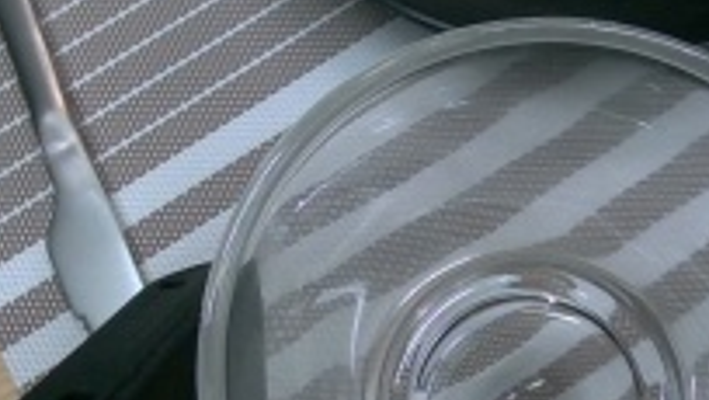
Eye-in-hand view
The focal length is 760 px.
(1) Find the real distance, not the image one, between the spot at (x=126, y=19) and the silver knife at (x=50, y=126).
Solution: I get 3.9 cm.
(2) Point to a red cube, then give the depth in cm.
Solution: I can't spot any red cube.
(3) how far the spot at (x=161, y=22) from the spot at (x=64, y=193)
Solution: Around 5.6 cm.
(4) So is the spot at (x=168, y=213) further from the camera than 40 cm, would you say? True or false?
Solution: false
